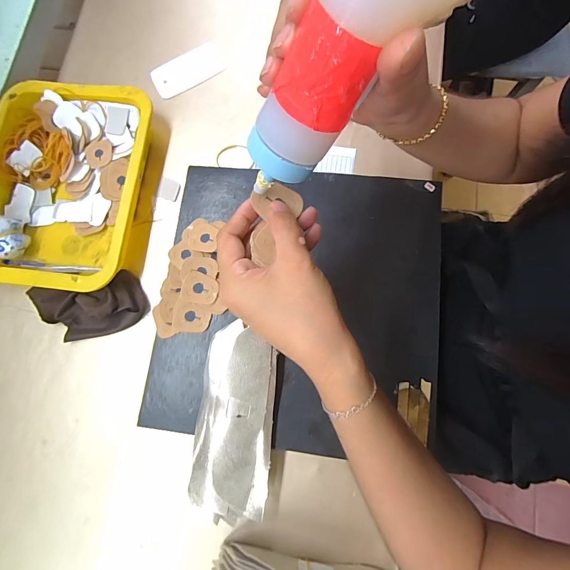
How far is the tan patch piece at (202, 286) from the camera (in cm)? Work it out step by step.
Edge pixels: (180, 288), (218, 288)
Actual size: about 4.2 cm
Size in the image = 218 - 180 = 38 px
Focal length: about 330 px
Distance from the camera = focal length * actual size / size in the image = 330 * 4.2 / 38 = 36.5 cm
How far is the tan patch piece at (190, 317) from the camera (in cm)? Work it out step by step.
Edge pixels: (172, 316), (212, 316)
Actual size: about 4.3 cm
Size in the image = 212 - 172 = 40 px
Distance from the camera = focal length * actual size / size in the image = 330 * 4.3 / 40 = 35.5 cm
